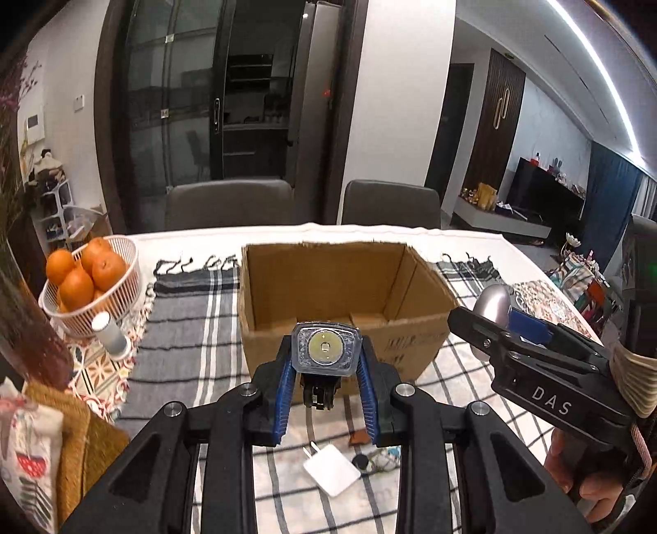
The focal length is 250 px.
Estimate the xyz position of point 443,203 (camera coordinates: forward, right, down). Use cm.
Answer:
(288.3, 150.5, -96.4)

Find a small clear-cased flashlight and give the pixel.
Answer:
(327,349)

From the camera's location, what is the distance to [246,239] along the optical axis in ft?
1.963

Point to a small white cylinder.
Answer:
(109, 333)

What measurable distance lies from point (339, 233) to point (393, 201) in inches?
9.93

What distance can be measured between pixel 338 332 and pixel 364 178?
1535 mm

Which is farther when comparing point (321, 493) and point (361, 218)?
point (361, 218)

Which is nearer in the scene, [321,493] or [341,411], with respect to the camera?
[321,493]

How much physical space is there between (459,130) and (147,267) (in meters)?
3.250

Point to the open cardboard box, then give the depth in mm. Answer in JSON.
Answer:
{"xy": [345, 284], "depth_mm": 376}

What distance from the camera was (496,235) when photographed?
33.87 inches

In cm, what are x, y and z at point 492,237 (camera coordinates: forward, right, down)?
(83.0, 65.8, -16.5)

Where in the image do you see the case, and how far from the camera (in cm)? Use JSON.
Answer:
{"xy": [493, 304], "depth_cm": 14.1}

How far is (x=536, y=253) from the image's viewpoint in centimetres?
254.3

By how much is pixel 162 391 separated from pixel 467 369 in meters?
0.477

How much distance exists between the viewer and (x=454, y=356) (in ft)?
1.258

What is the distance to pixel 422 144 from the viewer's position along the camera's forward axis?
4.532 ft

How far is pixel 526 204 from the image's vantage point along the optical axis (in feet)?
8.432

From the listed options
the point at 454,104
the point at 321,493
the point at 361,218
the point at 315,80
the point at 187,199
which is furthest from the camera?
the point at 454,104

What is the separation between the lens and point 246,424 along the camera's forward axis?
6.4 centimetres

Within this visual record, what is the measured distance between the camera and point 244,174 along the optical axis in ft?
9.964
